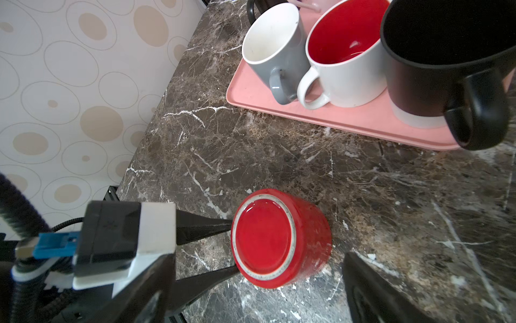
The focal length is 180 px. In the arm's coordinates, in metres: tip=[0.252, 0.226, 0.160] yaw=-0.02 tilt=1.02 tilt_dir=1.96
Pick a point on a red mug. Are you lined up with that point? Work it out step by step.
Red mug: at (280, 230)
Going straight down, the gripper lands at: (303, 256)
Error right in the image ~ -0.013 m
Error up in the image ~ 0.019 m
Image right, in the arm's axes = (cos(yaw), sin(yaw)) = (cos(-0.02), sin(-0.02)) = (1.000, -0.020)
Image up, in the arm's axes = (-sin(yaw), cos(yaw)) = (0.020, 1.000)
Move = error right * image right + error up * image up = -0.013 * (1.000, -0.020) + 0.019 * (0.020, 1.000) = (-0.013, 0.019) m
New position = tip + move = (0.252, 0.226) + (-0.013, 0.019) = (0.239, 0.245) m
Distance to move = sqrt((-0.013)**2 + 0.019**2) = 0.023 m
Lined up (within 0.02 m)? 0.023 >= 0.02, so no
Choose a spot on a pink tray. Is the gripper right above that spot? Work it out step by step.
Pink tray: at (371, 119)
Going straight down, the gripper lands at: (303, 256)
Error right in the image ~ 0.078 m
Error up in the image ~ 0.140 m
Image right, in the arm's axes = (cos(yaw), sin(yaw)) = (cos(-0.02), sin(-0.02)) = (1.000, -0.020)
Image up, in the arm's axes = (-sin(yaw), cos(yaw)) = (0.020, 1.000)
Move = error right * image right + error up * image up = 0.078 * (1.000, -0.020) + 0.140 * (0.020, 1.000) = (0.081, 0.138) m
New position = tip + move = (0.252, 0.226) + (0.081, 0.138) = (0.333, 0.364) m
Distance to move = sqrt(0.081**2 + 0.138**2) = 0.160 m
Lined up (within 0.02 m)? 0.160 >= 0.02, so no
